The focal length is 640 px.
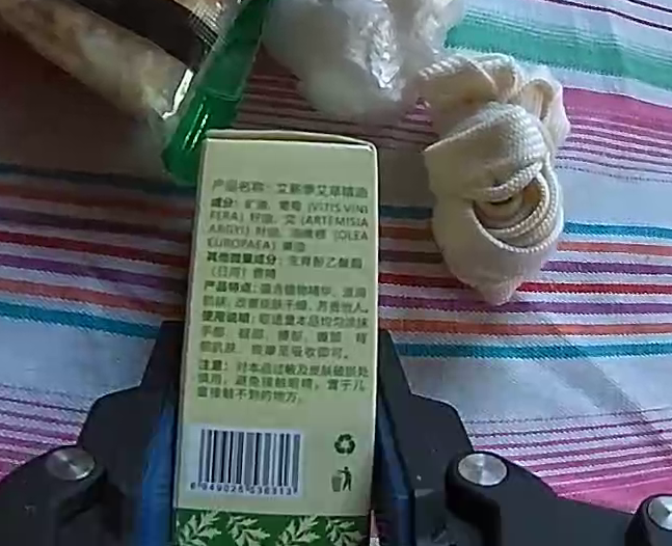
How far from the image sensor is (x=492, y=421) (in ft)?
0.469

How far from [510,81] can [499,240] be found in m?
0.033

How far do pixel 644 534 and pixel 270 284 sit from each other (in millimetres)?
69

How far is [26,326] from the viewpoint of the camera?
124mm

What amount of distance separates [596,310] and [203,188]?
0.106 m

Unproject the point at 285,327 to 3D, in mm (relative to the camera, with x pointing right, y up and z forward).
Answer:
(-8, -9, 102)

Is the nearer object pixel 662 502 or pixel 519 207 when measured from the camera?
pixel 662 502

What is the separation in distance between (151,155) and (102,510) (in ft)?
0.285

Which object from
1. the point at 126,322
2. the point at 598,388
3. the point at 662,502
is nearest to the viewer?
the point at 662,502

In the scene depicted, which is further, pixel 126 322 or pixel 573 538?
pixel 126 322

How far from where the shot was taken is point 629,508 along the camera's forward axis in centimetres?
14.5

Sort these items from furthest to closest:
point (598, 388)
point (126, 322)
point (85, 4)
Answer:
point (598, 388), point (126, 322), point (85, 4)

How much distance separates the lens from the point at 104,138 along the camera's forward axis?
13.6 cm

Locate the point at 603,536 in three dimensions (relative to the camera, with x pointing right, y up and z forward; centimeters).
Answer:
(3.6, -3.6, 7.6)

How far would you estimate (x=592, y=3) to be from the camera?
18.1cm

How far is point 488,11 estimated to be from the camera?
169mm

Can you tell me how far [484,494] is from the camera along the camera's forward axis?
0.255ft

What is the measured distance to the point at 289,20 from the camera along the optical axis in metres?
0.124

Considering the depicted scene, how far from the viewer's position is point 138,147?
13.7 centimetres

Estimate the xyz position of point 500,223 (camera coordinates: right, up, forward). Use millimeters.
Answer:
(34, 9, 128)

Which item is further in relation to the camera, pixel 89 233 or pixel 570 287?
pixel 570 287

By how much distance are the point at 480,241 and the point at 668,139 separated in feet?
0.307

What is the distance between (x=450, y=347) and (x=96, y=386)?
78 millimetres
